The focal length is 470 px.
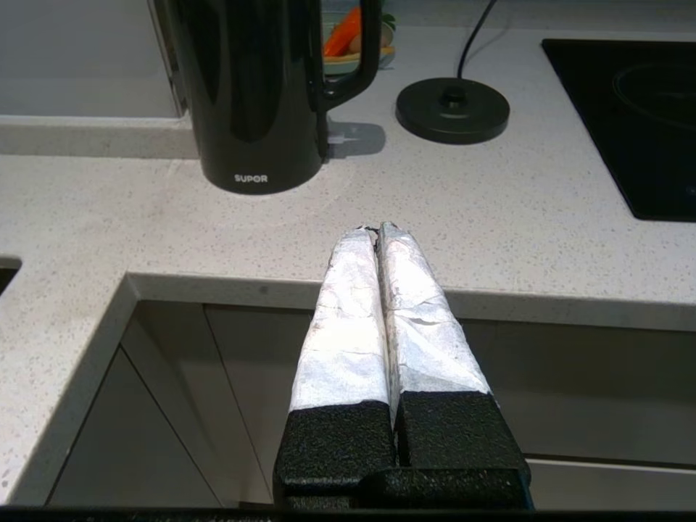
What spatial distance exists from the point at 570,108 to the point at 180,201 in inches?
19.60

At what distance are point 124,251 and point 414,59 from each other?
1.655 feet

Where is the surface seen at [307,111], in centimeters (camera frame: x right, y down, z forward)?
(-4.0, -14.6, 45.7)

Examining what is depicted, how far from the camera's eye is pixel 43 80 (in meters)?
0.479

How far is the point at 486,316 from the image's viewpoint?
425 millimetres

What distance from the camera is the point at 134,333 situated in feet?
1.475

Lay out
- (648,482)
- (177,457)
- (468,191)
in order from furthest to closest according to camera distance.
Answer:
1. (648,482)
2. (177,457)
3. (468,191)

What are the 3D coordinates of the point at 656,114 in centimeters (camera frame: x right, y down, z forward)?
(38.7, -18.5, 59.7)

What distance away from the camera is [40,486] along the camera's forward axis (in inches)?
12.04

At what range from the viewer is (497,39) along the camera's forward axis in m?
0.747

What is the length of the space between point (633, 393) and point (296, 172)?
455 millimetres

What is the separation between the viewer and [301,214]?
0.471m

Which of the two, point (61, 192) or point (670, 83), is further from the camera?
point (670, 83)

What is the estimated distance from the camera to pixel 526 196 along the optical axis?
0.492 meters

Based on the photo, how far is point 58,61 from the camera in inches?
18.28

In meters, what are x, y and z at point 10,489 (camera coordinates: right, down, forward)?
(-0.212, 0.144, 0.282)

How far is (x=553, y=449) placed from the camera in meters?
0.670

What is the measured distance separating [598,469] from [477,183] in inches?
19.80

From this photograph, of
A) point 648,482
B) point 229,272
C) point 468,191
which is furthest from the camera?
point 648,482

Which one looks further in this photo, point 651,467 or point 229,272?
point 651,467

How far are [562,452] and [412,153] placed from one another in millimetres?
480

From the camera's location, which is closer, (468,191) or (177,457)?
(468,191)

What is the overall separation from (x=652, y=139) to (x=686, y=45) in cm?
30.6
